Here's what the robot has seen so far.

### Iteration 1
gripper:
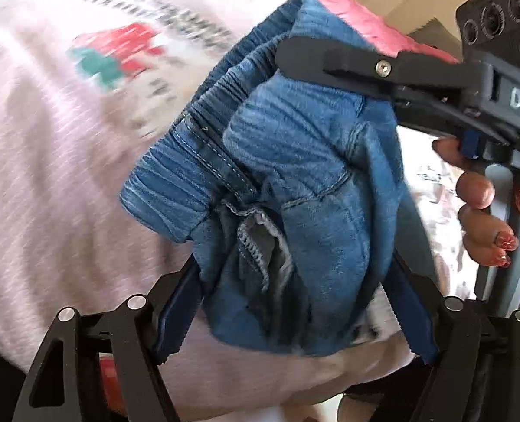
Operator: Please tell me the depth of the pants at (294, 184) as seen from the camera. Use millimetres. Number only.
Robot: 91
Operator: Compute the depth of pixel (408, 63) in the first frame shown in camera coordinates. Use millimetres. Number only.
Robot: 71

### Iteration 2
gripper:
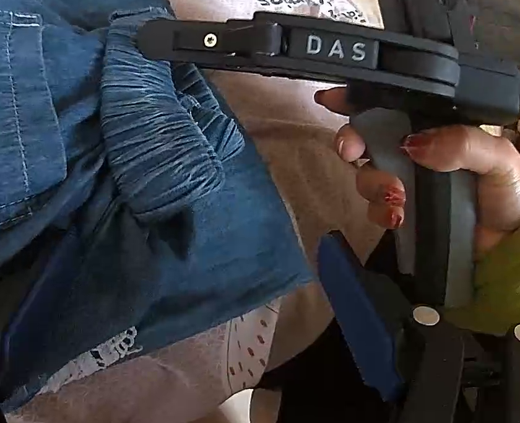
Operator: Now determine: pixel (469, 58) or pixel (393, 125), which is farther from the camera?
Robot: pixel (393, 125)
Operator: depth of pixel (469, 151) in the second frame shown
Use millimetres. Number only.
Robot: 167
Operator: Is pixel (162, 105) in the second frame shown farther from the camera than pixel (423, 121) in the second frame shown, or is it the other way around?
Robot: pixel (423, 121) in the second frame shown
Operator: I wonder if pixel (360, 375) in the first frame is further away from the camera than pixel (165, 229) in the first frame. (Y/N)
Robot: Y
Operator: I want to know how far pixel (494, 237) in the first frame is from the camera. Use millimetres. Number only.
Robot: 111
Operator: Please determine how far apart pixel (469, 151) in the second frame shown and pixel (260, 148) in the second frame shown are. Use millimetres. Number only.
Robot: 123
